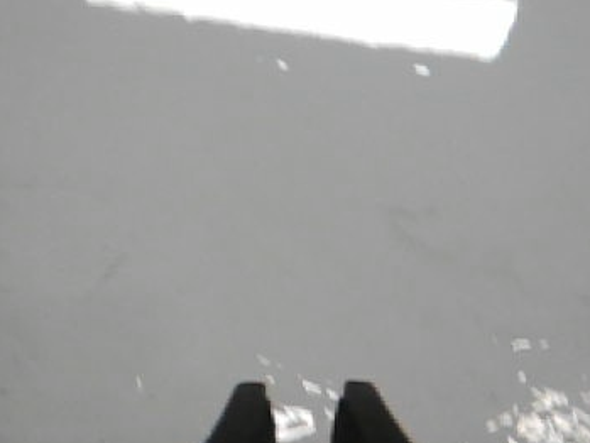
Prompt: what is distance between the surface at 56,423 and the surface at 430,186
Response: about 13.6 centimeters

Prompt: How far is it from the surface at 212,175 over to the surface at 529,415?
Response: about 13.3 centimeters

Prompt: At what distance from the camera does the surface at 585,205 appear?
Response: about 29.4 centimeters

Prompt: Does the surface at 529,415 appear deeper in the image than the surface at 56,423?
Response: yes

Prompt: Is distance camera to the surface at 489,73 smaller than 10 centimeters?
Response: no

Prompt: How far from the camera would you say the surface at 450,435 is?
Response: about 27.0 centimeters

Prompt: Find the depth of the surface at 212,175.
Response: about 25.1 centimeters

